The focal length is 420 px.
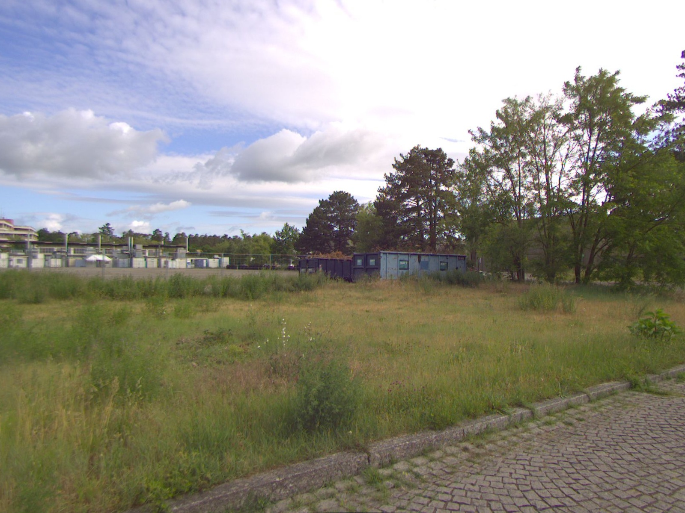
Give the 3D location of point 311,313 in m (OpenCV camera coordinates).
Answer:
(-0.81, 1.45, 11.03)

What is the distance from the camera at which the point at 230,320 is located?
9.23 m

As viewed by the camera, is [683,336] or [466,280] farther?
[466,280]

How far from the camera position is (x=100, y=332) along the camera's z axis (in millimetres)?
6415

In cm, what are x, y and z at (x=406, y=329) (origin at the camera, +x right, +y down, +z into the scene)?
(139, 150, 899)

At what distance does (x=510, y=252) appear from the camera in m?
23.4

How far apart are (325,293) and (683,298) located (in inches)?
535

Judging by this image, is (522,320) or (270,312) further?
(270,312)

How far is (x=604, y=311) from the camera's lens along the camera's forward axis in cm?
1168

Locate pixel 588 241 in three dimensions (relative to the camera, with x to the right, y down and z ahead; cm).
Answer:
(1200, -70, 2011)

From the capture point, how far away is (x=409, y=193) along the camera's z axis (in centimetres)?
6456

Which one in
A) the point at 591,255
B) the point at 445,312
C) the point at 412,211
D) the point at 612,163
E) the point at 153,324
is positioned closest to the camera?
the point at 153,324

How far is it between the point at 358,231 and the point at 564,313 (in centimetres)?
6668

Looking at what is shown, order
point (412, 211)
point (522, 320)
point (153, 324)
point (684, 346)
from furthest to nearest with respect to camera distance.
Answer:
1. point (412, 211)
2. point (522, 320)
3. point (153, 324)
4. point (684, 346)

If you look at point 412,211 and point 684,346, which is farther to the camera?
point 412,211

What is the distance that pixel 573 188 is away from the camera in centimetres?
1766

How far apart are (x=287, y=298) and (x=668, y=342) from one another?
10.9 m

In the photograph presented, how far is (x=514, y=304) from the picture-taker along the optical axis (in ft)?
43.6

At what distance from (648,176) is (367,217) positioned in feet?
190

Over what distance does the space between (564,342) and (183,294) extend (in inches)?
396

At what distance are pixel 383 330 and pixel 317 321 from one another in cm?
195

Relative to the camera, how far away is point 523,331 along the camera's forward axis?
8493 mm

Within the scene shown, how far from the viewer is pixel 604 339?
638cm
